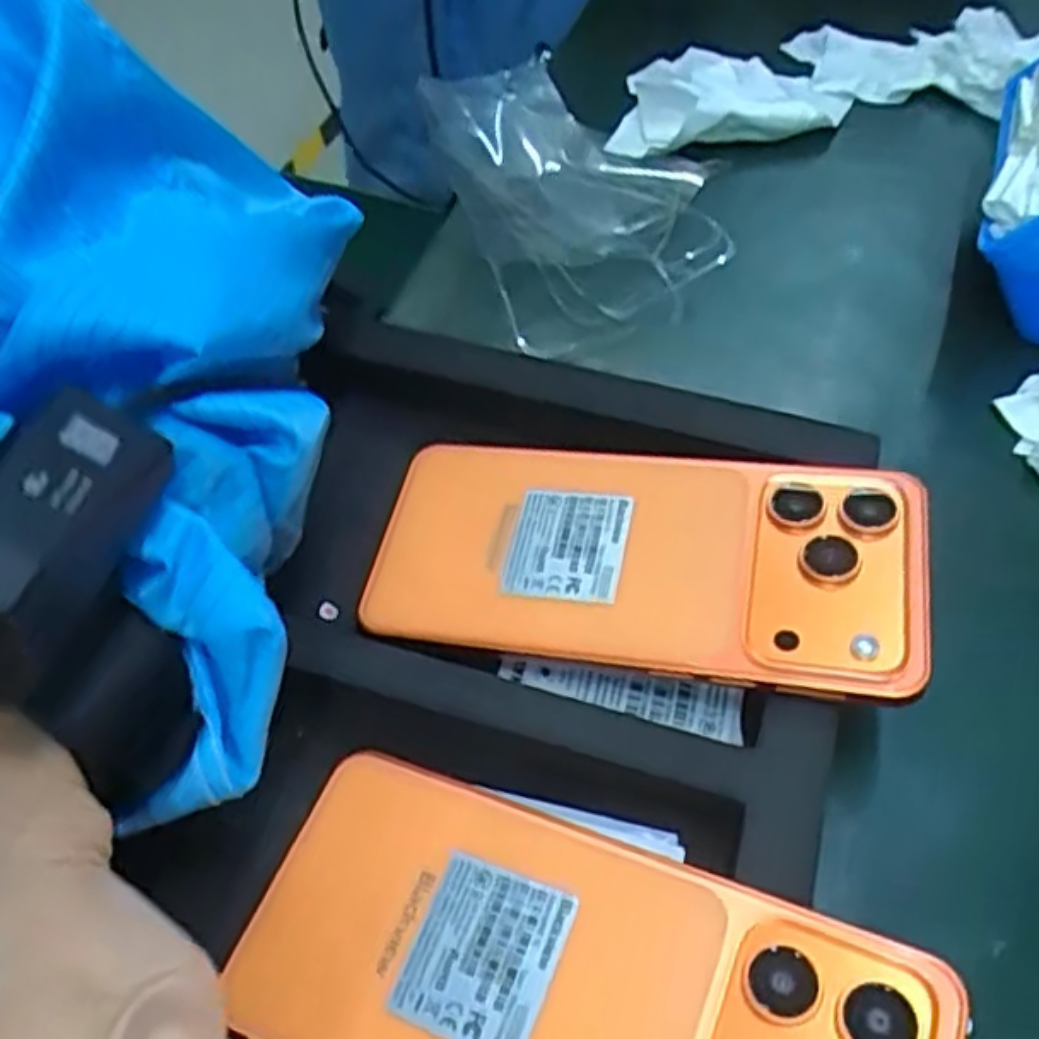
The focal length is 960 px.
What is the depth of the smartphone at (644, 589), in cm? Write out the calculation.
Edge pixels: (379, 545), (930, 589)
Physical span across the line of sight: about 16.8 cm
Span in the image = sqrt((930 - 379)^2 + (589 - 545)^2) = 553 px
Distance from the camera = focal length * physical span / span in the image = 960 * 16.8 / 553 = 29.2 cm
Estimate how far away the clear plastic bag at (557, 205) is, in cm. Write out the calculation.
Edge pixels: (531, 57), (643, 324)
Physical span across the line of sight: about 13.1 cm
Span in the image = sqrt((643 - 531)^2 + (324 - 57)^2) = 290 px
Distance from the camera = focal length * physical span / span in the image = 960 * 13.1 / 290 = 43.4 cm
